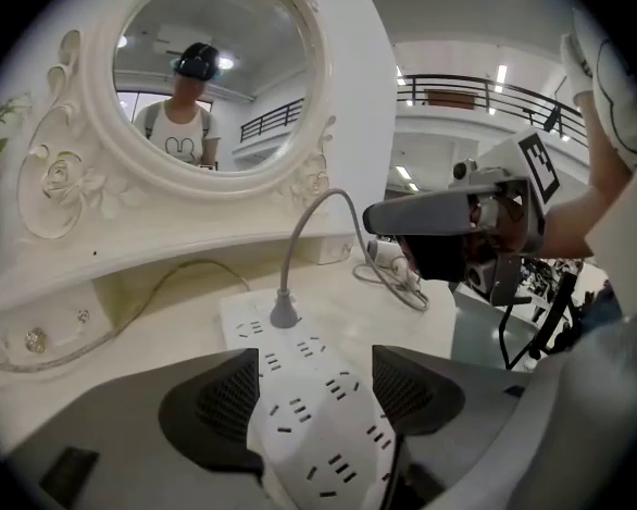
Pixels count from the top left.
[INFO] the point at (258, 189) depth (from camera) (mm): 314
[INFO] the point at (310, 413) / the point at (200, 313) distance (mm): 184
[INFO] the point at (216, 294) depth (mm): 224
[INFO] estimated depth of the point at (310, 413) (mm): 79
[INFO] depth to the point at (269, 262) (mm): 364
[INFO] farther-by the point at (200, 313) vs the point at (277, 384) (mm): 85
